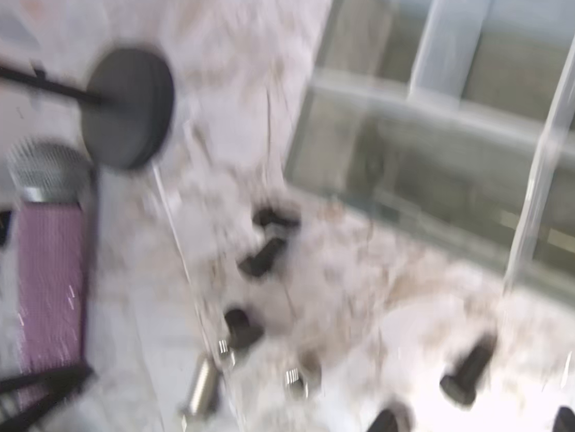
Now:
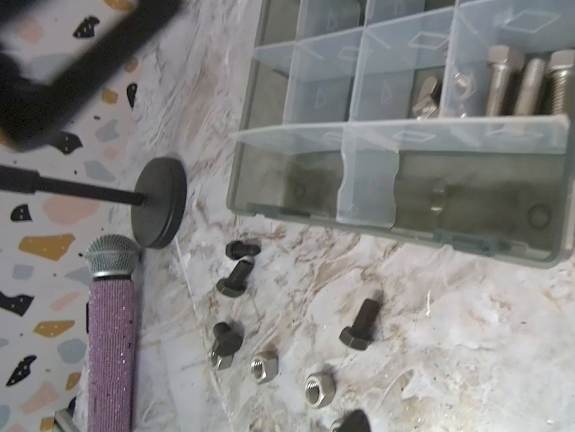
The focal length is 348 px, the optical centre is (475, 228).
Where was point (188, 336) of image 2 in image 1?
[175, 306]
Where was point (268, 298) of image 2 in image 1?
[309, 292]
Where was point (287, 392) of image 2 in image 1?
[333, 417]
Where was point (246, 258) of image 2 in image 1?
[281, 234]
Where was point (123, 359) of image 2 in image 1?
[70, 311]
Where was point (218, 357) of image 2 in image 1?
[230, 351]
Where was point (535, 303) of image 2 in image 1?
out of view
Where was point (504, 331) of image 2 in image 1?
out of view
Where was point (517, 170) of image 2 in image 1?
out of view
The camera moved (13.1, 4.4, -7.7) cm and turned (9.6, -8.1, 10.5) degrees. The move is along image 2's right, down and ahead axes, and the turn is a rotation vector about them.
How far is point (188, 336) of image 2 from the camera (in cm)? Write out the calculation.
In image 1: (175, 306)
Lens distortion: small, but non-square pixels can throw off triangulation
Depth by eye ~ 40.1 cm
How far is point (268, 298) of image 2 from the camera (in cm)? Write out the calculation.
In image 1: (309, 292)
Lens distortion: small
Without the rotation = (309, 292) rotated by (-9.6, 8.1, -10.5) degrees = (378, 375)
Parallax in x = 378 - 268 = 110 px
Pixels from centre = 378 - 475 = -97 px
Depth = (focal length * move right - pixels from centre * move ahead) / parallax = (348 * 13.1 - (-97) * (-7.7)) / 110 = (4558.8 - 746.9) / 110 = 3811.9 / 110 = 34.7 cm
